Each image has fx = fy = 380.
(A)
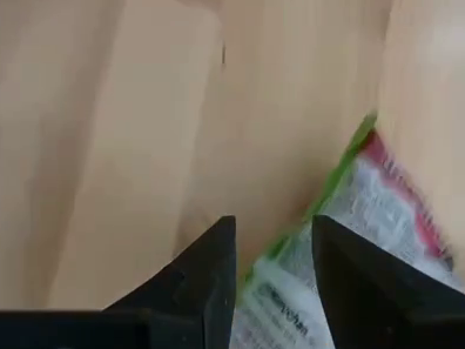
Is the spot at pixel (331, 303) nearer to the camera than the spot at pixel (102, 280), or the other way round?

the spot at pixel (331, 303)

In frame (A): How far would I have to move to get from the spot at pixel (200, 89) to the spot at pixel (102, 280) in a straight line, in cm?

8.4 cm

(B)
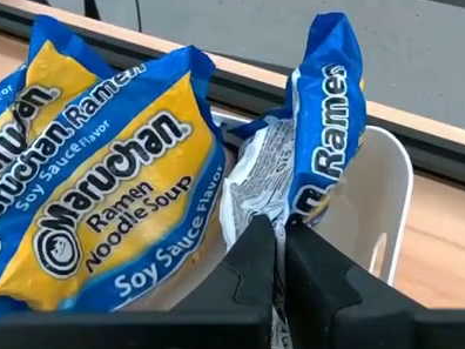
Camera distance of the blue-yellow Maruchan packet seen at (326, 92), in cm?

9.9 cm

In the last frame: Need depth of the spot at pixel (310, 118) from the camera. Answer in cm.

9.6 cm

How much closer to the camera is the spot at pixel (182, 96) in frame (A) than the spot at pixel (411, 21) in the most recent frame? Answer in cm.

104.7 cm

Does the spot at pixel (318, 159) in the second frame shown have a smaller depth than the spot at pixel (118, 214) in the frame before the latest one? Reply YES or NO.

YES

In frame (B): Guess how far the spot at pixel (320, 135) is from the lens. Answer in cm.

9.4 cm

